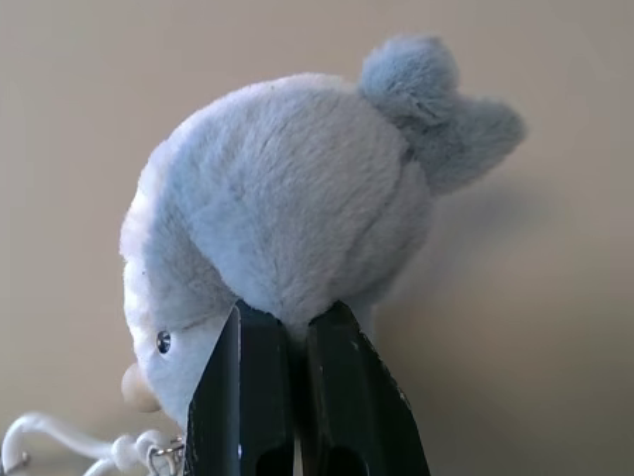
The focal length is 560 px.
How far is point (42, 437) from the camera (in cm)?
16.5
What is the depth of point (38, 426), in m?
0.16
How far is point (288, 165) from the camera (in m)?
0.11
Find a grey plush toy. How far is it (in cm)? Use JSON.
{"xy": [285, 200], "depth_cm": 10.8}
